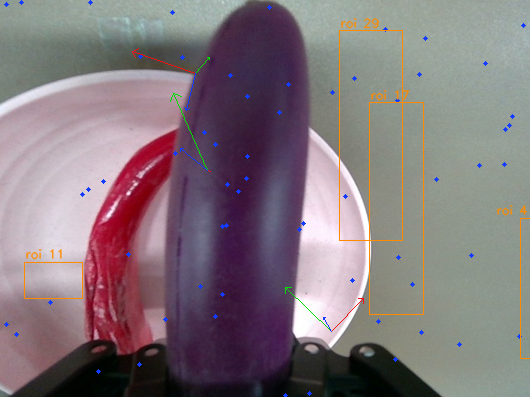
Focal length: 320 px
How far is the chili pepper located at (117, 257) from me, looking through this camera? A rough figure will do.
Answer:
6 inches
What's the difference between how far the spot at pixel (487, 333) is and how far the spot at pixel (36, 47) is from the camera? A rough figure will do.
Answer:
6 inches
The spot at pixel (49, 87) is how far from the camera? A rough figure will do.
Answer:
4 inches
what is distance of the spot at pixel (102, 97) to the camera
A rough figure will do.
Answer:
5 inches
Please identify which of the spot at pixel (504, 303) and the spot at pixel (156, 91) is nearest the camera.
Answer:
the spot at pixel (156, 91)
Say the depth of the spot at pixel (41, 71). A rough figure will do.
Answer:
5 inches
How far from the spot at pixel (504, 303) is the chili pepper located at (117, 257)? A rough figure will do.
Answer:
12 inches
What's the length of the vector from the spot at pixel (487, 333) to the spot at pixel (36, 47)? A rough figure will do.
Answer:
14 inches
